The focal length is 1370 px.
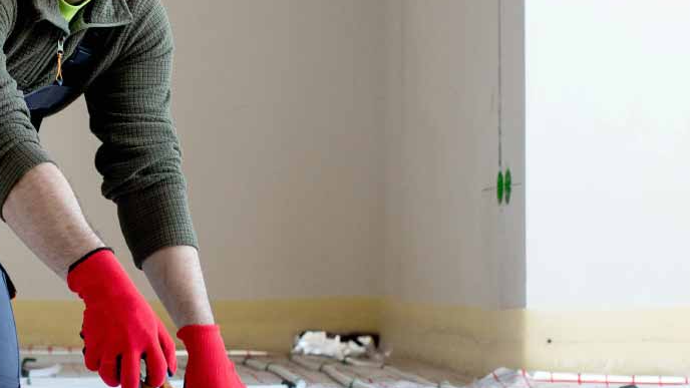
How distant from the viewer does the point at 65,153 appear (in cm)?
393

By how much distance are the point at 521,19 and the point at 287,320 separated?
1357 mm

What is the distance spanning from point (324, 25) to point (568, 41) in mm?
1160

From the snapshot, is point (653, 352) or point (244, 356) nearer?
point (653, 352)

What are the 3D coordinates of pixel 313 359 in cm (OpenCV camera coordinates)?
(-9, 45, 374)

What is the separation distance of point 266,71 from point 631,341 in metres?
1.43

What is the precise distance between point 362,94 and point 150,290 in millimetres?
855

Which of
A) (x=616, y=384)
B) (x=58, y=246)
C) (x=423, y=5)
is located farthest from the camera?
(x=423, y=5)

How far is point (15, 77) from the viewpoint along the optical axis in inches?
81.2

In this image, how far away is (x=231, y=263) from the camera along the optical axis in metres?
4.00

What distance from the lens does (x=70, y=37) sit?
6.83ft

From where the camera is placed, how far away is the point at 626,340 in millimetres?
3103

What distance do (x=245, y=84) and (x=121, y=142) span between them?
1.88m

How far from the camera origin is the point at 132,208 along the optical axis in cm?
211

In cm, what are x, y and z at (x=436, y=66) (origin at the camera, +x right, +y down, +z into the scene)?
(24, -34, 365)

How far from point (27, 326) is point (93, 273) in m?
2.26

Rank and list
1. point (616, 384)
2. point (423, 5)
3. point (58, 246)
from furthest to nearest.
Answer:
point (423, 5)
point (616, 384)
point (58, 246)

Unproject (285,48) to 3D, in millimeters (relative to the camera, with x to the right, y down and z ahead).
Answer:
(-176, -431, 4044)

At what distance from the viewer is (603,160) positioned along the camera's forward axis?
122 inches

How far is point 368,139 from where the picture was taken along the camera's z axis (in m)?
4.10

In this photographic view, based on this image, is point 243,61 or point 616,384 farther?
point 243,61

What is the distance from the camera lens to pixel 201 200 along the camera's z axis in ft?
13.0

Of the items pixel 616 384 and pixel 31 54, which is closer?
pixel 31 54
